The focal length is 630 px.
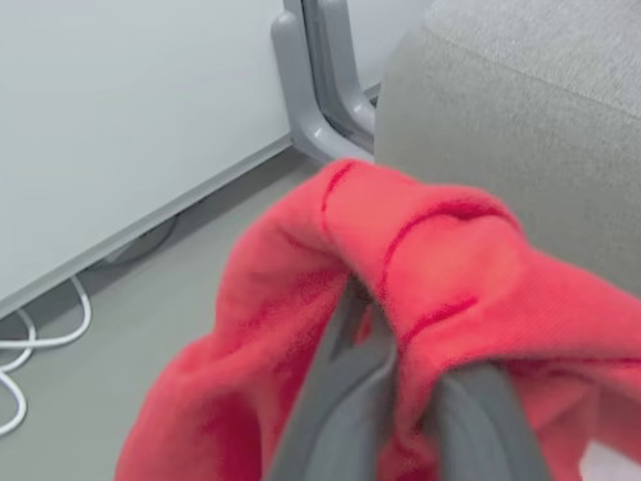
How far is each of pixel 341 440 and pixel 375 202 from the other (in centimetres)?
3.8

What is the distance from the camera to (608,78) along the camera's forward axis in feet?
1.274

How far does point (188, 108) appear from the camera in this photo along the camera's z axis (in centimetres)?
74.6

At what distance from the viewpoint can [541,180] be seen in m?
0.422

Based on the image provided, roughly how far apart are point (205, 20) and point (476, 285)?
685 millimetres

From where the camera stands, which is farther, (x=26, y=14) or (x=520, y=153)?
(x=26, y=14)

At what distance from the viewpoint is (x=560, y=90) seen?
0.405 m

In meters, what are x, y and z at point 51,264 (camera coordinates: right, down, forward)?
(-0.289, 0.025, 0.730)

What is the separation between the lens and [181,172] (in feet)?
2.566

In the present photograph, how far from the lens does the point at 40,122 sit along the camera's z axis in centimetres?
64.5

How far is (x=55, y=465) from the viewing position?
655 mm

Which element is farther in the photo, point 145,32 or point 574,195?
point 145,32

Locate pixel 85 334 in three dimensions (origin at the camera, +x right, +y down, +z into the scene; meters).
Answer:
(-0.267, 0.108, 0.771)

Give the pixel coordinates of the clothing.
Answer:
[496,318]

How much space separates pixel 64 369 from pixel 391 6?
2.045 feet

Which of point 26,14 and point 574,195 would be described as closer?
point 574,195

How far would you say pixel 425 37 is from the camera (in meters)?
0.503

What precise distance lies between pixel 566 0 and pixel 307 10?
1.441 ft
